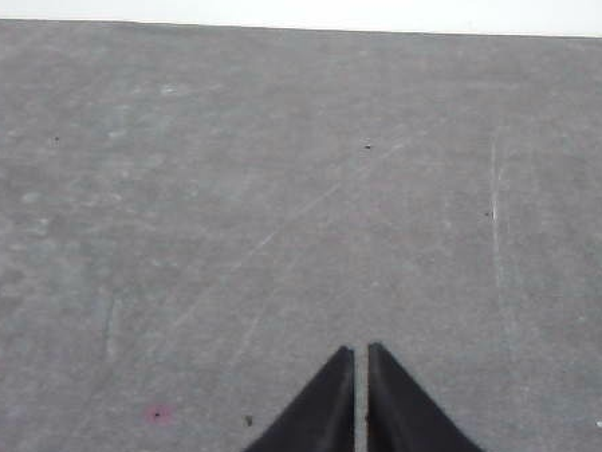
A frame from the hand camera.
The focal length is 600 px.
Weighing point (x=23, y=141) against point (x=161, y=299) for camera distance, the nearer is point (x=161, y=299).
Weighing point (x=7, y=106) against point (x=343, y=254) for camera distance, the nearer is point (x=343, y=254).
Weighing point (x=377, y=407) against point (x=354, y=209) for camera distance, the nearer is point (x=377, y=407).
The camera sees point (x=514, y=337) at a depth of 11.3 in.
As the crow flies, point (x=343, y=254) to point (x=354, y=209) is 1.8 in.
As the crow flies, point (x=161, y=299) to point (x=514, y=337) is 6.9 in.
